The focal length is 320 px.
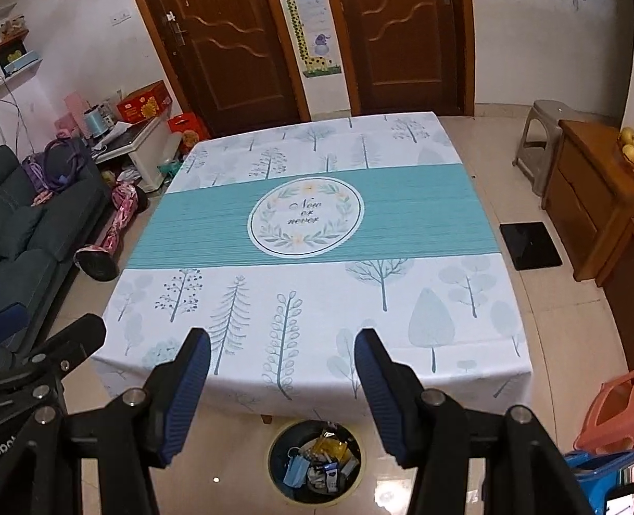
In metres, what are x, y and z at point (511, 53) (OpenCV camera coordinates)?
(1.395, -1.370, 1.547)

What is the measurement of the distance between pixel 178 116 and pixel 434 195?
2.059 meters

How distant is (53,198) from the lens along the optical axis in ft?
4.704

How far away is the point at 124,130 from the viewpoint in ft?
5.801

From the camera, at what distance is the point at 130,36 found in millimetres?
1517

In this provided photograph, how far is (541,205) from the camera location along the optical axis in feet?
4.236

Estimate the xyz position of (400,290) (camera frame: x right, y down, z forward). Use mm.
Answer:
(110, 43, 409)

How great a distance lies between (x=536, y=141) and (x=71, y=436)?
211.4cm

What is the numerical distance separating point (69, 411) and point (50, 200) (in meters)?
1.296

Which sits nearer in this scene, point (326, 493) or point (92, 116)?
point (326, 493)

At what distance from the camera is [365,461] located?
1.970ft

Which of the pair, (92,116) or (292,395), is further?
(92,116)

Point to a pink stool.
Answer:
[630,409]

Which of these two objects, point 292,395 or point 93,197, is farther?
point 93,197

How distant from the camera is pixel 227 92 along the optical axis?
82.66 inches

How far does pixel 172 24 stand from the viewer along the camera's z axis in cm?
163.4

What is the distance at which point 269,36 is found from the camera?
1770 mm

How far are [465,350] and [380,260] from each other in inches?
6.85
